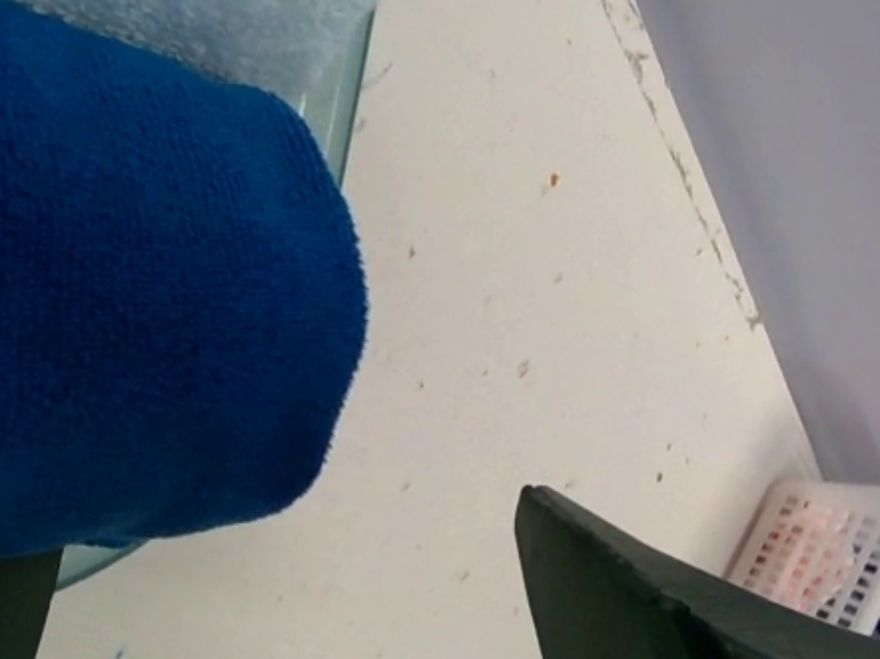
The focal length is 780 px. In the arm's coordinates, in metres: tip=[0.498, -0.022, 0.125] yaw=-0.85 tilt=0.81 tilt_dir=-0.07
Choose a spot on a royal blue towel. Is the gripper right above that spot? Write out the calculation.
Royal blue towel: at (16, 348)
Where the gripper would land: (78, 361)
Gap right in the picture ≈ -0.055 m
Gap up in the picture ≈ 0.045 m
Picture right, in the arm's axes = (cos(yaw), sin(yaw)) = (cos(-0.85), sin(-0.85)) = (0.660, -0.751)
Picture up, in the arm's axes = (-sin(yaw), cos(yaw)) = (0.751, 0.660)
Move = gap right · picture right + gap up · picture up = -0.055 · (0.660, -0.751) + 0.045 · (0.751, 0.660) = (-0.003, 0.071) m
New position = tip + move = (0.498, -0.022) + (-0.003, 0.071) = (0.495, 0.049) m
Distance to move = √((-0.003)² + 0.071²) = 0.071 m
Lined up (within 0.02 m)? 0.071 ≥ 0.02, so no
